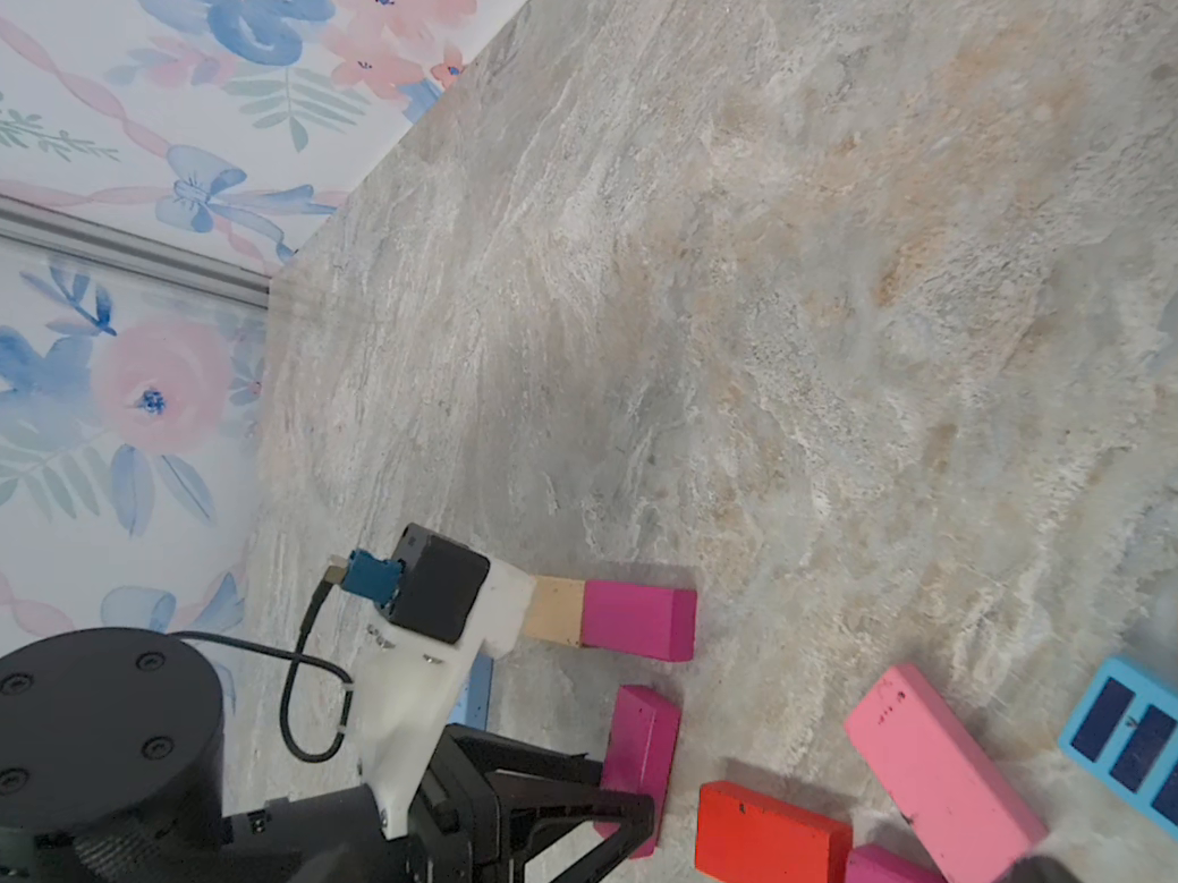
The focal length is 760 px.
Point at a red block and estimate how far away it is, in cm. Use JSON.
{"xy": [770, 849], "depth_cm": 27.4}
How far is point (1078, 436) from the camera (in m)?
0.235
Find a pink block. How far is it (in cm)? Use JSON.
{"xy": [959, 801], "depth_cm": 23.0}
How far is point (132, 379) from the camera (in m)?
0.794
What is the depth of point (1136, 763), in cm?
20.0
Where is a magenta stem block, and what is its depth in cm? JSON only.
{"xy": [642, 622], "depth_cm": 33.6}
